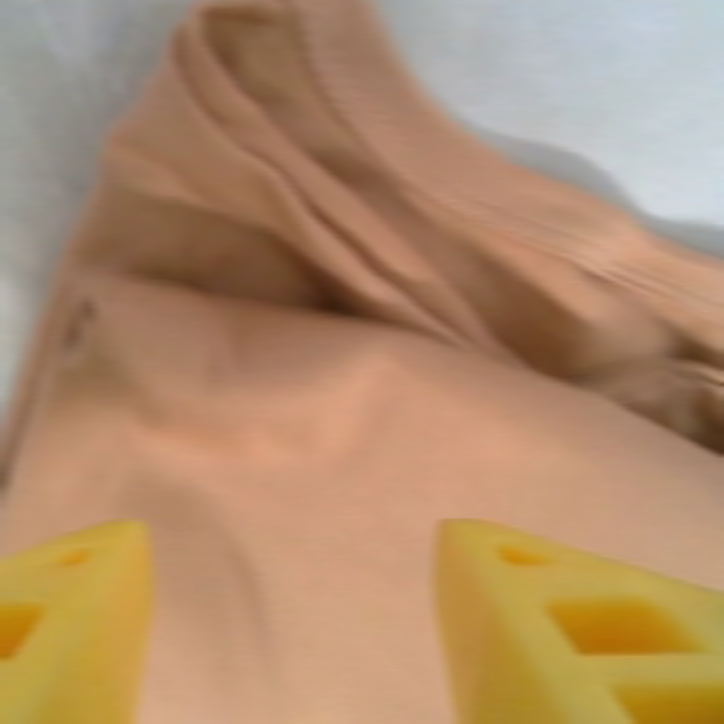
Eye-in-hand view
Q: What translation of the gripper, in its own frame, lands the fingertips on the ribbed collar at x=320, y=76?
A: right: 0.5 centimetres, then up: 5.2 centimetres, then forward: 5.2 centimetres
